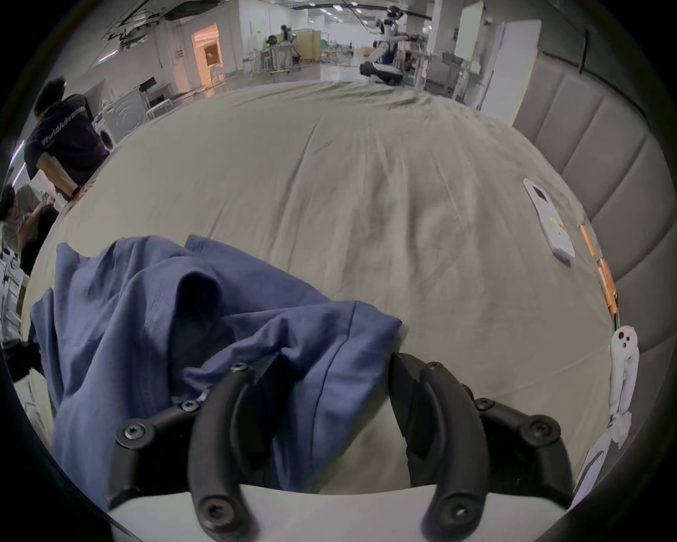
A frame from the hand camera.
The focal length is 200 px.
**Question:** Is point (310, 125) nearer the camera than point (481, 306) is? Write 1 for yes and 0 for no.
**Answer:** 0

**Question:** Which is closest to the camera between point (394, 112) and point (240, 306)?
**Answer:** point (240, 306)

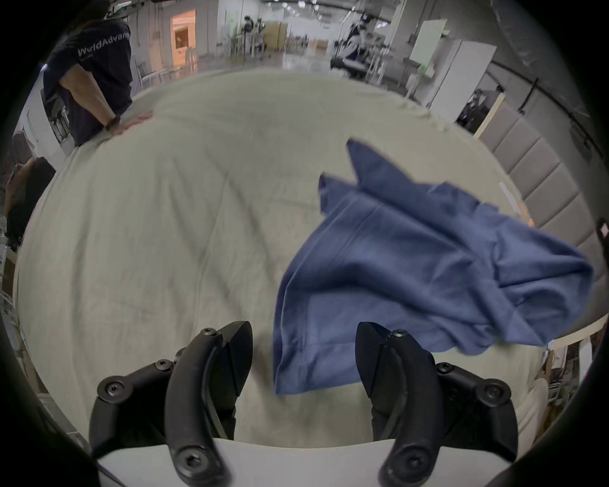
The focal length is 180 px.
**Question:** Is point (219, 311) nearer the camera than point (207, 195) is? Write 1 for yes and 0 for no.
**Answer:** 1

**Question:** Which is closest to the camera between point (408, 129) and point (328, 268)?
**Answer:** point (328, 268)

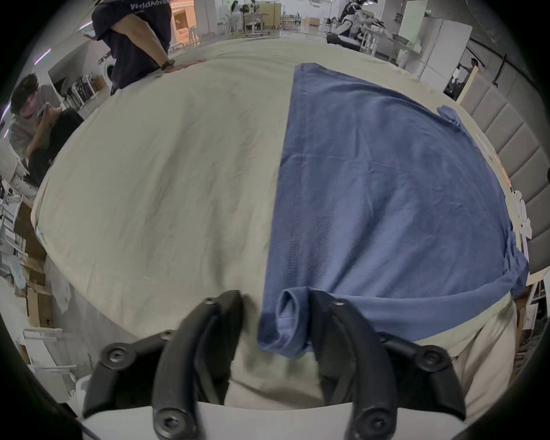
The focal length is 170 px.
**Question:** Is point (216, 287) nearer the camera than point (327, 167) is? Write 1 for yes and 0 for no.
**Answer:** 1

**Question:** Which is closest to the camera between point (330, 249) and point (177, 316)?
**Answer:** point (177, 316)

